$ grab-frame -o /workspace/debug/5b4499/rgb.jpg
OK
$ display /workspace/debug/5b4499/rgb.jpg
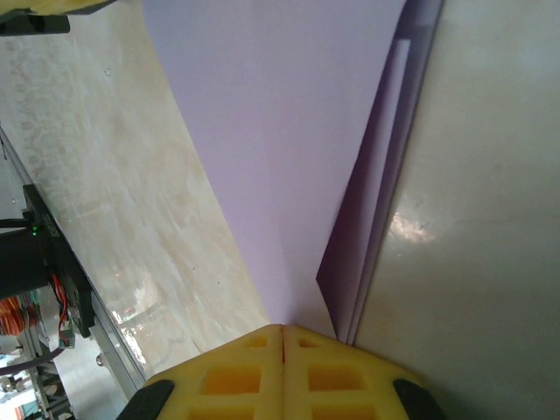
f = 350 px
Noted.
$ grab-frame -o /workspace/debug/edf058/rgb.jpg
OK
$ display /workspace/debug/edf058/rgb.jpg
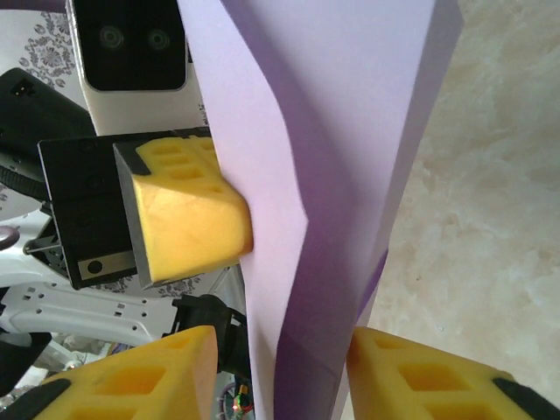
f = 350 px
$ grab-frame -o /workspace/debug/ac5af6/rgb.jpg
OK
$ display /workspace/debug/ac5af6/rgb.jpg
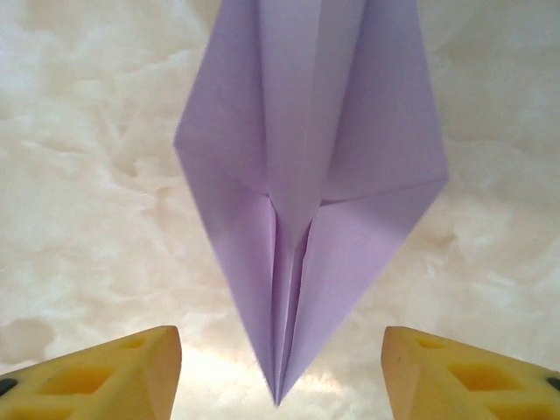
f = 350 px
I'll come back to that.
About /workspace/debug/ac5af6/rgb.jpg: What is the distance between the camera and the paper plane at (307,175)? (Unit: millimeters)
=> 145
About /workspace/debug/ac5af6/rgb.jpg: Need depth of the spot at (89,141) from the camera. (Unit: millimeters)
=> 166
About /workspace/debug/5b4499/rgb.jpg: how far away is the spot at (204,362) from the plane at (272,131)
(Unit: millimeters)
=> 53
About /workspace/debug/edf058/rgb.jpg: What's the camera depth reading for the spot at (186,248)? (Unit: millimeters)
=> 98
